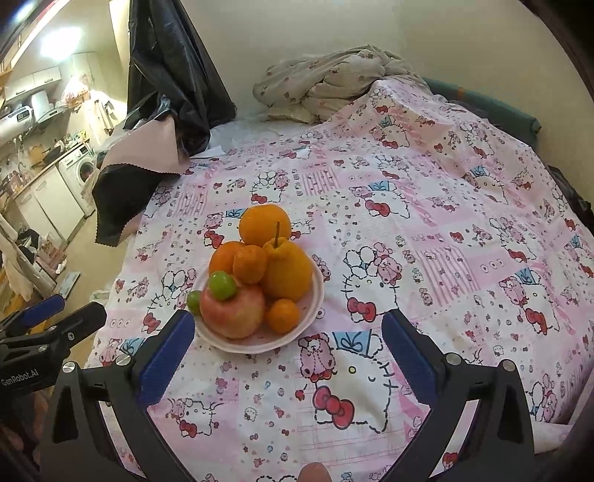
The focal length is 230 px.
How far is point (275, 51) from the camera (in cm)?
113.7
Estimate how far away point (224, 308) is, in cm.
24.3
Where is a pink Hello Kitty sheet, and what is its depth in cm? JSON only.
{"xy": [417, 208], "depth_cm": 39.8}
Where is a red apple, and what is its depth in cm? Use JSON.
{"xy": [236, 317], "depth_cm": 24.2}
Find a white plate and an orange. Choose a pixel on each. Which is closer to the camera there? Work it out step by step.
White plate: pixel (264, 340), depth ≈ 26.6 cm
Orange: pixel (258, 221), depth ≈ 33.3 cm
Compare the depths: 26.6 < 33.3
Closer: white plate
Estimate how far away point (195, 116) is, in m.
0.682
